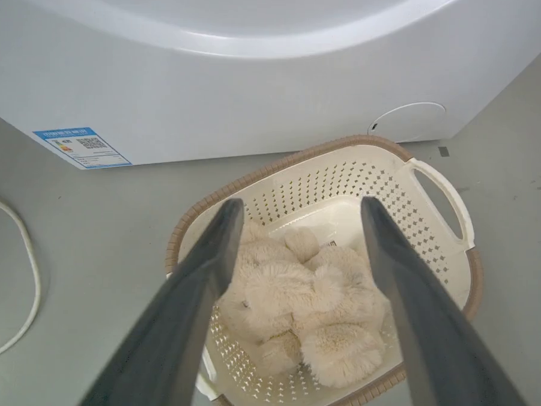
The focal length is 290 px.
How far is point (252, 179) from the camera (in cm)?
32.7
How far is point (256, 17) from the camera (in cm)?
26.4
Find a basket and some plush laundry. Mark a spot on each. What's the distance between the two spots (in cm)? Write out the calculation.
Basket: at (410, 208), depth ~ 38.3 cm
Plush laundry: at (302, 298), depth ~ 30.4 cm
Gap across the image ~ 16.5 cm
Depth gap = 38.3 - 30.4 = 7.9 cm
Distance = sqrt(gap across the image**2 + depth gap**2) = sqrt(16.5**2 + 7.9**2) = 18.3 cm
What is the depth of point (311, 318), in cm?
31.5
